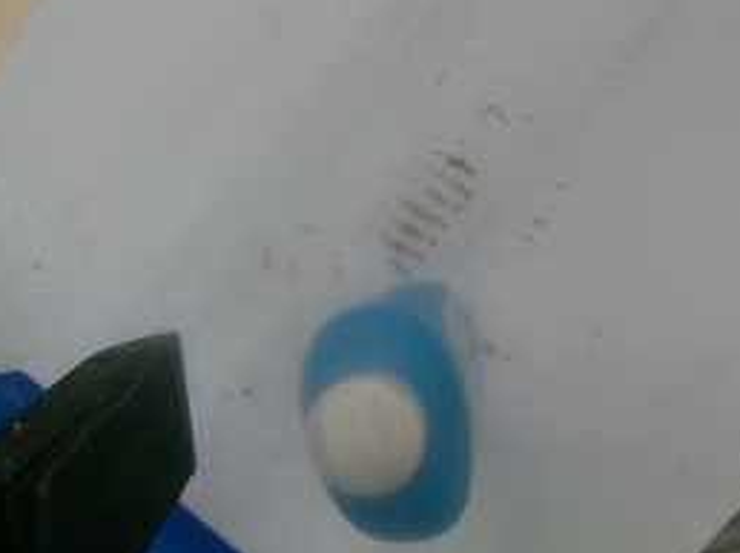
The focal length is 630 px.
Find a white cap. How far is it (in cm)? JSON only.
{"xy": [368, 425], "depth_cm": 16.2}
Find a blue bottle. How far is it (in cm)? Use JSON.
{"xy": [388, 382], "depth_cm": 17.3}
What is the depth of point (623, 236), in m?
0.336
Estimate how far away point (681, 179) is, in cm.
33.0
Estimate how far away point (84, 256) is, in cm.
37.9
